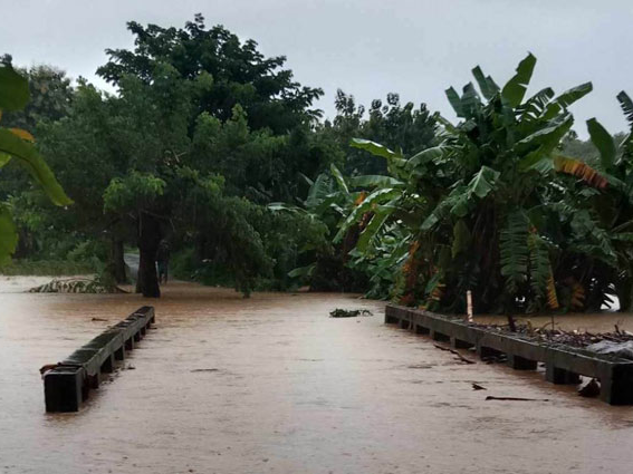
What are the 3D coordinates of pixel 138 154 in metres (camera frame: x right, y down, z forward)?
(-3.76, -1.75, 21.52)

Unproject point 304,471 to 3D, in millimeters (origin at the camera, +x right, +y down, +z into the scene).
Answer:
(-61, 1161, 5012)

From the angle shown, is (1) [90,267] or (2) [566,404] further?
(1) [90,267]

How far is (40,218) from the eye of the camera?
2187 cm

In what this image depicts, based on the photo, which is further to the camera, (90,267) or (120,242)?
(90,267)

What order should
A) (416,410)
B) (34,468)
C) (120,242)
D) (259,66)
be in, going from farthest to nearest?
(259,66), (120,242), (416,410), (34,468)

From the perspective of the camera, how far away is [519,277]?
15.3 metres

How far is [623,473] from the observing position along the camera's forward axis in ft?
15.9

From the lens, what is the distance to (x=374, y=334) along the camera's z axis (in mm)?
14053

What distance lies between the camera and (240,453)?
17.8 feet

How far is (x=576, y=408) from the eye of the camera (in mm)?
6940

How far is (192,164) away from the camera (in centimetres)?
2304

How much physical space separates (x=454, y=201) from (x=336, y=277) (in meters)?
13.5

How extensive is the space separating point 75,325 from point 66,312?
10.5ft

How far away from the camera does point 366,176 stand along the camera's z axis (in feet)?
59.6

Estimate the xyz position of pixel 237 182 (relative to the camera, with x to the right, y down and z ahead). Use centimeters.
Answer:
(-199, -138, 2554)

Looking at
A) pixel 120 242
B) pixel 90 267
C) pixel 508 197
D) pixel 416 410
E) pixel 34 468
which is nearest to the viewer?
pixel 34 468

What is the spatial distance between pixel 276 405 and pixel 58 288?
70.3 feet

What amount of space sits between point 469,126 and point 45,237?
41.9 ft

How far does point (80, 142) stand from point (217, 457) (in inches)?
672

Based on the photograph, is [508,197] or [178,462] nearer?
[178,462]

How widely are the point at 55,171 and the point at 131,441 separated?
1649cm

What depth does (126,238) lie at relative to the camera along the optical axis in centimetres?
2508
